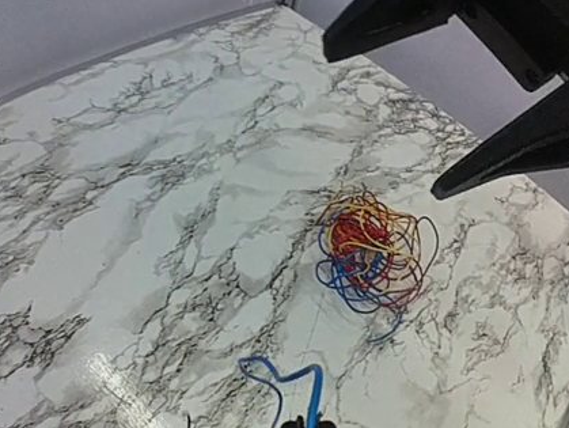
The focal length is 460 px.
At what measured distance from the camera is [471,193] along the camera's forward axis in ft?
1.795

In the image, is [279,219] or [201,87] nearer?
[279,219]

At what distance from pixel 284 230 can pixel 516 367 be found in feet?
0.907

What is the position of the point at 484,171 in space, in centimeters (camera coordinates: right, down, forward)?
(6.0, -1.2, 12.8)

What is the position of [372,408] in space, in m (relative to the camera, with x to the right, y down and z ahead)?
(0.073, 0.165, 0.360)

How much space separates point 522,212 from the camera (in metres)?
0.546

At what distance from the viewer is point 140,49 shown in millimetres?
606

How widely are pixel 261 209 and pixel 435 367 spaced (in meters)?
0.232

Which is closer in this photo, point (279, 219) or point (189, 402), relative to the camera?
point (189, 402)

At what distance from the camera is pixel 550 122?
117mm

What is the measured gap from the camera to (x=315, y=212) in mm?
480

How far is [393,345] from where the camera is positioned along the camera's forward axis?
0.400m

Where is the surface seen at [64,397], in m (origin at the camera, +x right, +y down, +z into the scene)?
(-0.175, 0.145, 0.316)

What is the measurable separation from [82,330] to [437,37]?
0.627m

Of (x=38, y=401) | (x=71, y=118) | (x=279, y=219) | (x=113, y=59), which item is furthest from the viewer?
(x=113, y=59)

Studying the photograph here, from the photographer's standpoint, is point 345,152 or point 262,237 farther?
point 345,152

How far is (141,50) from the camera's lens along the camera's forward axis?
607 mm

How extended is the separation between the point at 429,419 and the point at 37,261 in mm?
380

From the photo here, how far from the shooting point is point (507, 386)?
38.9cm

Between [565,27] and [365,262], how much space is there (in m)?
0.325

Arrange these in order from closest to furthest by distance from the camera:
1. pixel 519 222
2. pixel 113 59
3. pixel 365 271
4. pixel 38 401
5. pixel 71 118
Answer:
pixel 38 401 → pixel 365 271 → pixel 71 118 → pixel 519 222 → pixel 113 59

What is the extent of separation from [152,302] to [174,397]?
0.087m

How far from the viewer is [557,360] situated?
41.5 centimetres
